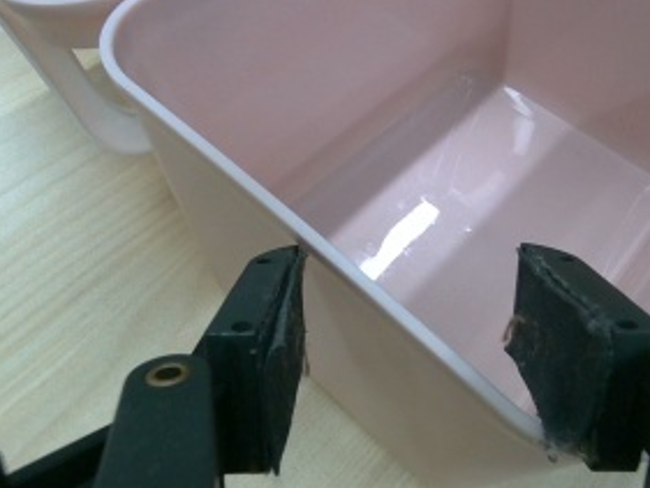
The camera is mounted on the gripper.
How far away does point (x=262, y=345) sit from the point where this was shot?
Around 7.0 cm.

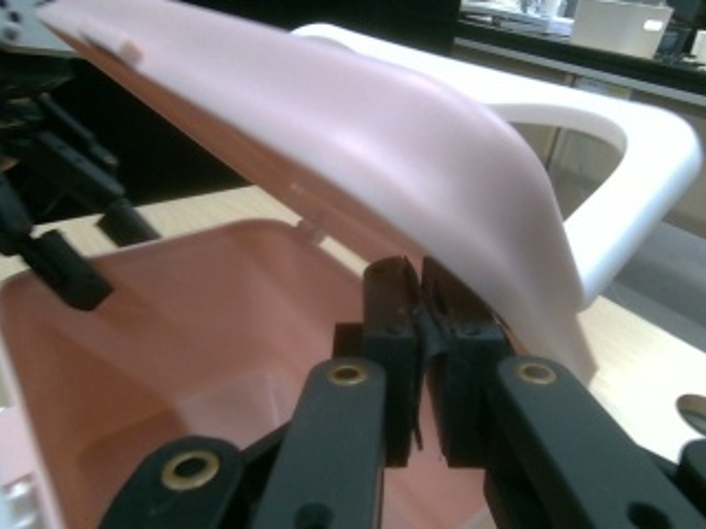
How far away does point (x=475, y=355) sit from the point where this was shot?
Around 7.7 cm.

